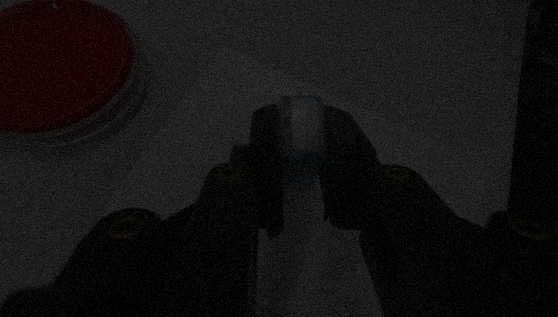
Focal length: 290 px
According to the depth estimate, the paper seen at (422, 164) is 142 millimeters from the camera.
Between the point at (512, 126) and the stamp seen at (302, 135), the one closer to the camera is the stamp seen at (302, 135).
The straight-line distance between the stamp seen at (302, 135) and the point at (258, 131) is 16 millimeters.
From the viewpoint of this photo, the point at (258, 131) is 97 millimeters away.
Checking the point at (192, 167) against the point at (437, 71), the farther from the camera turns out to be the point at (437, 71).
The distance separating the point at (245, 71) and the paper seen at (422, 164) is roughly 104 millimeters.
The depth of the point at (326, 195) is 98 millimeters.
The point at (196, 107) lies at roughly 145 millimeters from the camera.
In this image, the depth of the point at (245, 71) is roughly 155 millimeters.
